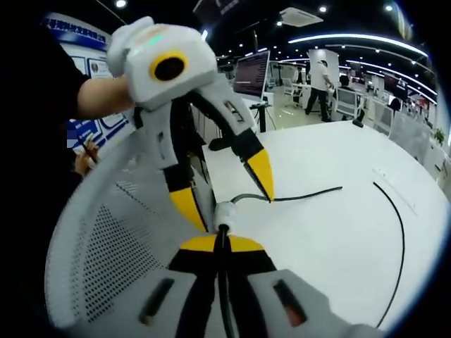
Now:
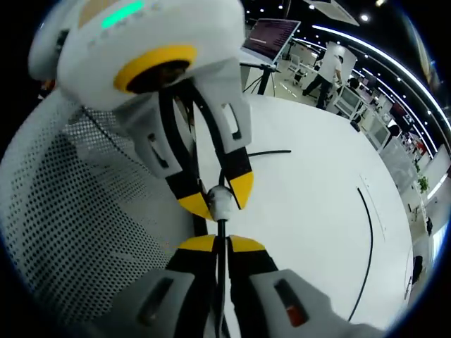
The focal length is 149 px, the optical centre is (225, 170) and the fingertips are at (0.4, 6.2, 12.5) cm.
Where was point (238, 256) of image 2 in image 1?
[236, 256]
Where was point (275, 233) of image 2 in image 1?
[294, 252]
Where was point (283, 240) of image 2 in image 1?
[302, 256]
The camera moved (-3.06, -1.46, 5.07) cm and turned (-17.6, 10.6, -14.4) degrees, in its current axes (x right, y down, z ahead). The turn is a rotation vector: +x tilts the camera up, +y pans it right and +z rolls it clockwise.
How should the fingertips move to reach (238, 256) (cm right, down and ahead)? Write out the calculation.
In image 1: (236, 256)
Lens distortion: large, but it has little effect on this depth
Corrected for the turn = (236, 256) rotated by (17.6, -10.6, 14.4) degrees = (194, 201)
Shift in y = 201 - 256 = -55 px
Pixels from centre = 201 - 170 = 31 px
Depth = (focal length · move down - pixels from centre · move ahead) / shift = (149 · (-1.46) - 31 · 5.07) / (-55) = (-217.54 - 157.17) / (-55) = -374.71 / (-55) = 6.8 cm
Right of the camera ≈ 0.7 cm
Down from the camera ≈ 4.5 cm
Offset = (right, down, depth) - fingertips = (0.7, 4.5, 6.8) - (0.4, 6.2, 12.5) = (0.3, -1.7, -5.7) cm
Would closing now pinch that exact spot? no
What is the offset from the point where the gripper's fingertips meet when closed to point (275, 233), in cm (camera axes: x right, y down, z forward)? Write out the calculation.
In image 1: (294, 252)
Lens distortion: too large to triangulate
Depth ≈ 22.8 cm
Right of the camera ≈ 8.7 cm
Down from the camera ≈ 10.7 cm
Offset = (right, down, depth) - fingertips = (8.7, 10.7, 22.8) - (0.4, 6.2, 12.5) = (8.3, 4.5, 10.3) cm
Would closing now pinch that exact spot? no
